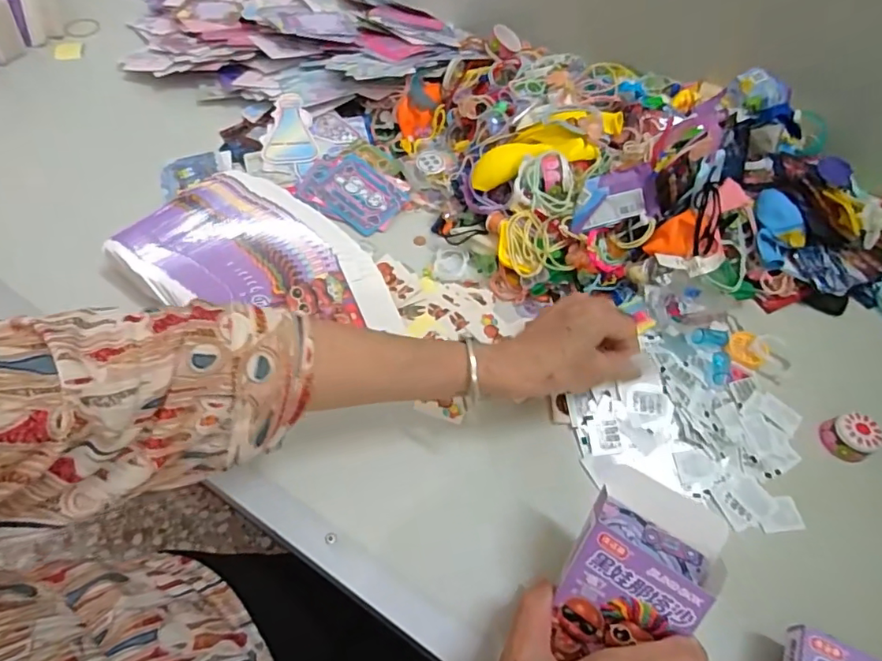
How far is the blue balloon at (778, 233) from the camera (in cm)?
49.6
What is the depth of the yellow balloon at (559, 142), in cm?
48.2
